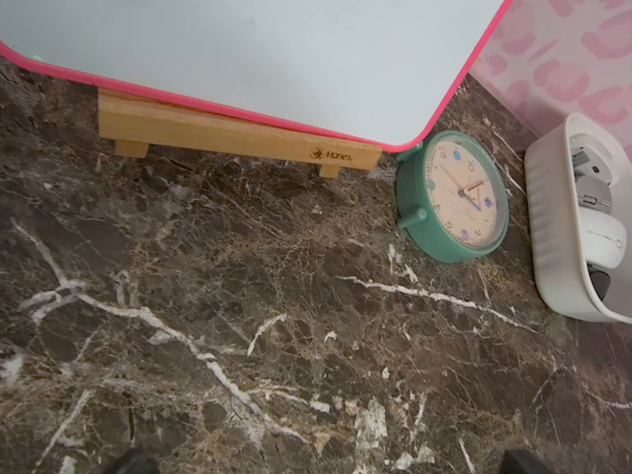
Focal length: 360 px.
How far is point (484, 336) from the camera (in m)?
0.380
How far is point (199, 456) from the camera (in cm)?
23.1
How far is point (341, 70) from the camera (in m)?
0.232
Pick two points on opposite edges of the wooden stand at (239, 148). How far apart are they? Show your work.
Real span ~ 18.0 cm
Edge pixels: (98, 119), (340, 169)
Apparent span = sqrt((340 - 98)**2 + (169 - 119)**2) = 247 px
